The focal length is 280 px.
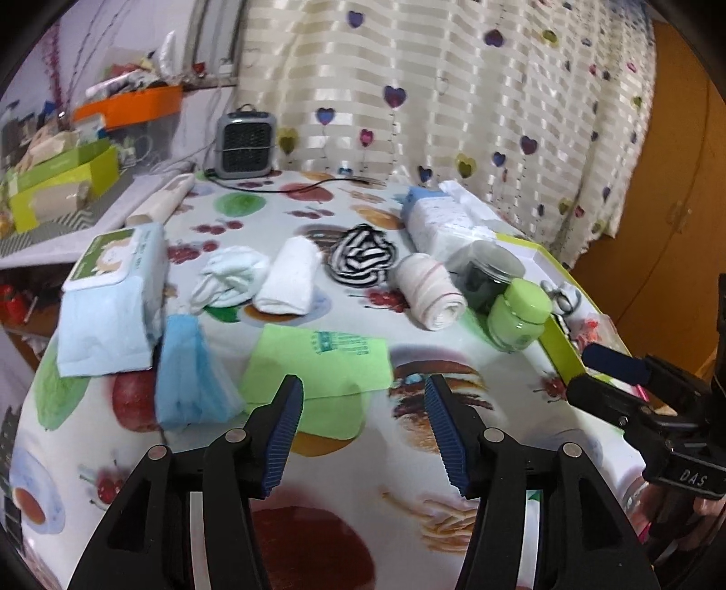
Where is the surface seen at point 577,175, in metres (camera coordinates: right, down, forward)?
(0.792, -0.488, 0.712)

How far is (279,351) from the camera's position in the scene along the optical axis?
0.201 m

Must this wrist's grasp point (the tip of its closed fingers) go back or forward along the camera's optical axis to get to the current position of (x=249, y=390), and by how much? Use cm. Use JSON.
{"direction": "forward", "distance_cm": 4.3}

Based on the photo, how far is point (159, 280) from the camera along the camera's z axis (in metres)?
0.194

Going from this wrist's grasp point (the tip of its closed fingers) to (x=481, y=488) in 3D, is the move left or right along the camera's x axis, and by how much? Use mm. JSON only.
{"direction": "right", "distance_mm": 33}

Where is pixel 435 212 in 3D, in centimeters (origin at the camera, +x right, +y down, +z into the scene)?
(9.1, -12.0, 32.6)

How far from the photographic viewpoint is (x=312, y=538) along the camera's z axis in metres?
0.115

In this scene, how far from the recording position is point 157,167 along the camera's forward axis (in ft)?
1.595

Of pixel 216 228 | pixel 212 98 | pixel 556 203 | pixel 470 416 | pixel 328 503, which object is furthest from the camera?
pixel 556 203

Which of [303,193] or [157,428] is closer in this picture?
[157,428]

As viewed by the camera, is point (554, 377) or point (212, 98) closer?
point (554, 377)

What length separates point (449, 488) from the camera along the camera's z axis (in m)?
0.150

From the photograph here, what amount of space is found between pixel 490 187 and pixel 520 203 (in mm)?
184

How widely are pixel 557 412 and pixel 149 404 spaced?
0.346 metres

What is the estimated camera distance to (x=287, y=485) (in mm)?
137

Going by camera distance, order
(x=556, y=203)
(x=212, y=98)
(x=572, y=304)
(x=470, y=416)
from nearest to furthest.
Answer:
(x=470, y=416) → (x=572, y=304) → (x=212, y=98) → (x=556, y=203)

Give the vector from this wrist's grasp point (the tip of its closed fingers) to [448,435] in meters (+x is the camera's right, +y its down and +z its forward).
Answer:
(0.029, 0.008, -0.046)

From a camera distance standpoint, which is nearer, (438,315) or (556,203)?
(438,315)

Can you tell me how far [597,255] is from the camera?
0.817 metres

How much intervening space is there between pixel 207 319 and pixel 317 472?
0.152 meters

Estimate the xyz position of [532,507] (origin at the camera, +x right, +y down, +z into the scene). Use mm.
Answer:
(126, 147, 138)

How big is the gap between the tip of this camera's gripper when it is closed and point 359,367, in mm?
76

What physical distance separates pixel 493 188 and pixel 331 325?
75.0 centimetres

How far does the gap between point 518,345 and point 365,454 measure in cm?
18.7

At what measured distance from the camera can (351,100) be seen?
53.2cm

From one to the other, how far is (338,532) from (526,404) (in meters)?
0.191

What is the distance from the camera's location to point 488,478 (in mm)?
60
